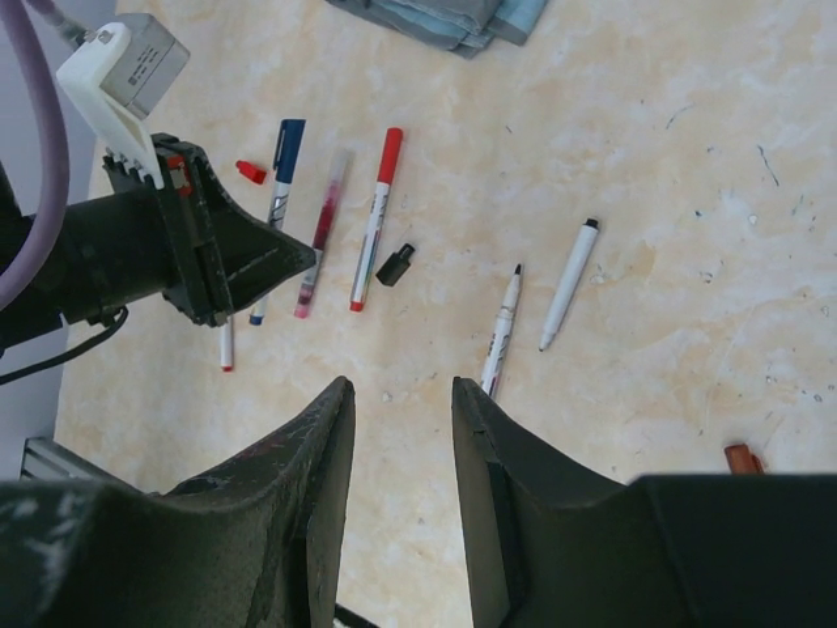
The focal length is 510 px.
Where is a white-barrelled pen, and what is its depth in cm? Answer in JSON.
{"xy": [582, 247], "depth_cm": 30.6}
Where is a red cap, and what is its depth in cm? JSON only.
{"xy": [394, 140], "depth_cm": 38.3}
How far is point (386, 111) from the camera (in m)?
0.40
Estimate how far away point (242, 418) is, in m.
0.46
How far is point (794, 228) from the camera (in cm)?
25.5
